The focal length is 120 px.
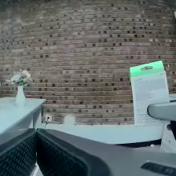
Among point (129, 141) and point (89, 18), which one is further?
point (129, 141)

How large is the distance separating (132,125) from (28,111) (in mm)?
1493

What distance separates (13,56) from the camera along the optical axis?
1474 mm

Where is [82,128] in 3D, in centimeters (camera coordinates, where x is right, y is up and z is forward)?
(-5.0, -56.1, 171.1)

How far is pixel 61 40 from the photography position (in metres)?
1.56

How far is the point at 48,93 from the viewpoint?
5.296ft

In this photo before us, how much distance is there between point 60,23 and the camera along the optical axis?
1.53 meters

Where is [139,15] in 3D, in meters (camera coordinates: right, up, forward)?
(0.850, 1.020, 1.696)

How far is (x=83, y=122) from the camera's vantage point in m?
1.74

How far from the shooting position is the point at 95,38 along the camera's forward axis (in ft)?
5.34

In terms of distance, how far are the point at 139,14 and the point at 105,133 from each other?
176.4 cm

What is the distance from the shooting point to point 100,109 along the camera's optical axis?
1.74m

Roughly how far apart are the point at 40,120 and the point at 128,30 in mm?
1736

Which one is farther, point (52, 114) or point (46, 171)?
point (52, 114)

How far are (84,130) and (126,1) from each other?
1978 mm

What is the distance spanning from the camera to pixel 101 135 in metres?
1.76
